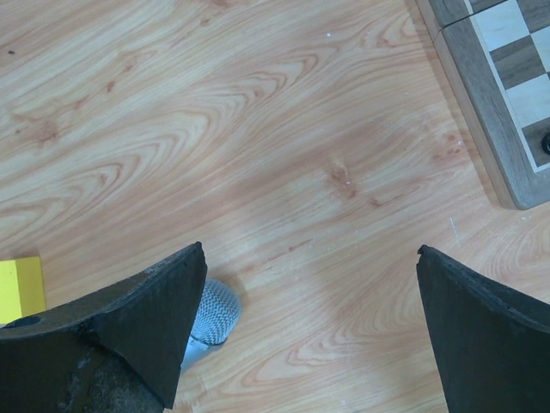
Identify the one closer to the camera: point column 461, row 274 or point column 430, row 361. point column 461, row 274
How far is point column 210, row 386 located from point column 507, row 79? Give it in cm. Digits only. 33.1
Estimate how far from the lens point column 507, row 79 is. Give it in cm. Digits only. 24.7
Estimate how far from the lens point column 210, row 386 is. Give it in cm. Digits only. 31.4
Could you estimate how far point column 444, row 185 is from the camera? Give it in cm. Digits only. 27.9
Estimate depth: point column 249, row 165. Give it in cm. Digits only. 30.7
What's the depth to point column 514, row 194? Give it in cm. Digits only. 24.8
